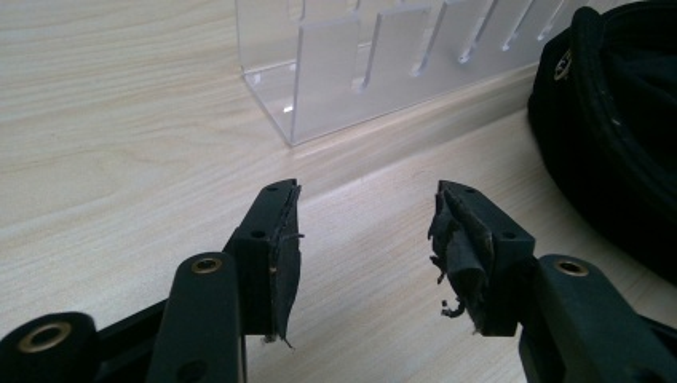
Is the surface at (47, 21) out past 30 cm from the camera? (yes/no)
no
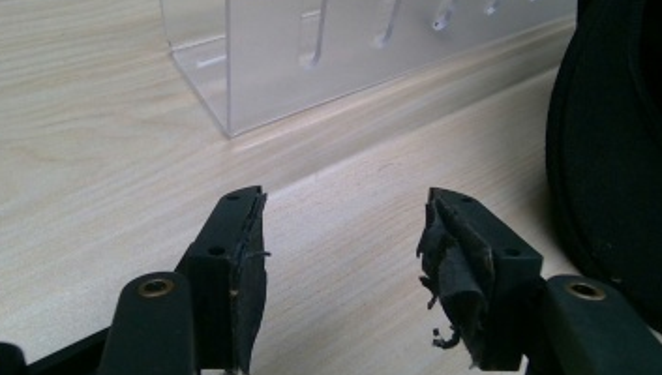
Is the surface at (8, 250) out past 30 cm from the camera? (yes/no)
no
